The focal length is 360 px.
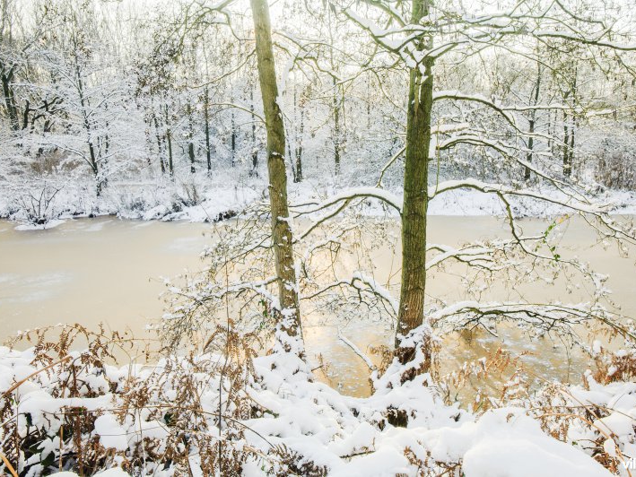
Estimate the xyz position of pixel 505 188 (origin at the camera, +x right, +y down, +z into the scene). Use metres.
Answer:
(2.12, -0.56, 4.00)

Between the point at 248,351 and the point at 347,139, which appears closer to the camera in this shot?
the point at 248,351

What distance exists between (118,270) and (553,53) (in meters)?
10.9

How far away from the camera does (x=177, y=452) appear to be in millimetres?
1801

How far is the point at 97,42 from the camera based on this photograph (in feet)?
64.5

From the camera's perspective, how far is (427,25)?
2.76 metres

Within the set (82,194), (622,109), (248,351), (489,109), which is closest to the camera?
(248,351)

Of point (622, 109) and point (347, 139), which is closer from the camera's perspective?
point (622, 109)

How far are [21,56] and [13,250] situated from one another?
12.6 m

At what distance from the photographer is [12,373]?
7.19 feet

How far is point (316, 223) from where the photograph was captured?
4.55 meters

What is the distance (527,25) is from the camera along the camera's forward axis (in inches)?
102

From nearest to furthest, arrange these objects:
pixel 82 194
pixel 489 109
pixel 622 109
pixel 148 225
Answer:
1. pixel 622 109
2. pixel 489 109
3. pixel 148 225
4. pixel 82 194

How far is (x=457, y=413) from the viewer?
297 centimetres

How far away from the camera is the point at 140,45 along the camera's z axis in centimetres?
2194

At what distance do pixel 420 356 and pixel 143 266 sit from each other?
9138mm

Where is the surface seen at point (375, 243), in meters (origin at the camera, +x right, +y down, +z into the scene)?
(0.91, 0.08, 5.68)

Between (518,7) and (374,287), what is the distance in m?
3.23

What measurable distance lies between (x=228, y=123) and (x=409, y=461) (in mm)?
27916

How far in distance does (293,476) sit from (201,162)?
2906cm

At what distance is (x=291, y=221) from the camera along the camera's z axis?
175 inches

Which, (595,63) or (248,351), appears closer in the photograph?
(248,351)

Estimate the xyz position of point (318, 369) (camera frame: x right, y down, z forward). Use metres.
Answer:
(0.02, 2.30, 6.34)
